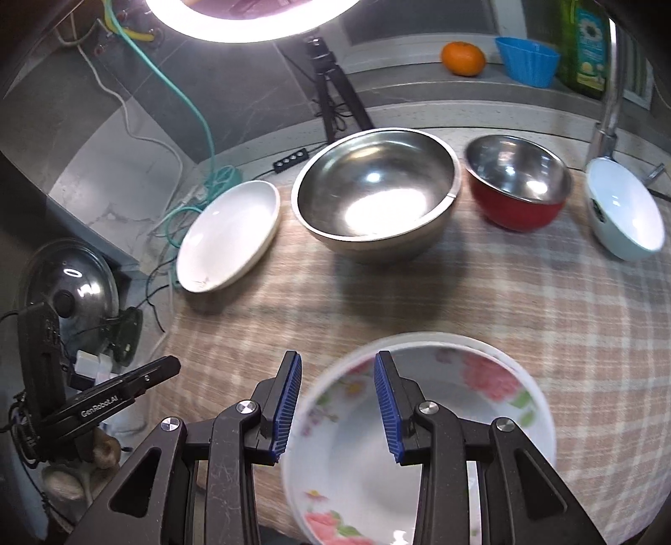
> Report the point-to-point distance between the flowered deep plate at <360, 447> and the red bowl at <518, 185>. (Unit: mm) Just the number.
281
> Is the gap between the camera and the red bowl at <518, 185> smaller than 100 mm? Write 1 for yes and 0 for no.
0
> How far is the large steel bowl at <376, 189> to the tripod at <349, 95> (mm)? Just the number.
156
> What's the depth of the large steel bowl at <376, 189> in this frame (mm)? Just the number.
241
